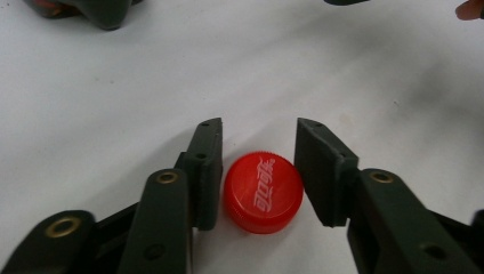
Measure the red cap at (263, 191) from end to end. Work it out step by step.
Actual size: about 2.9 cm
Opposite edges: (263, 151), (263, 233)
Size in the image = 233 - 151 = 82 px
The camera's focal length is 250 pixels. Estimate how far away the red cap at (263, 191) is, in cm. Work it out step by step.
Distance from the camera = focal length * actual size / size in the image = 250 * 2.9 / 82 = 8.8 cm
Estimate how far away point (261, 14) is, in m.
0.16
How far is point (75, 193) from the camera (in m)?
0.09
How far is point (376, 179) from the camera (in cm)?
7.0
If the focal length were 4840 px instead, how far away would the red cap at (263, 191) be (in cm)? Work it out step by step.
Distance from the camera = focal length * actual size / size in the image = 4840 * 2.9 / 82 = 171.2 cm
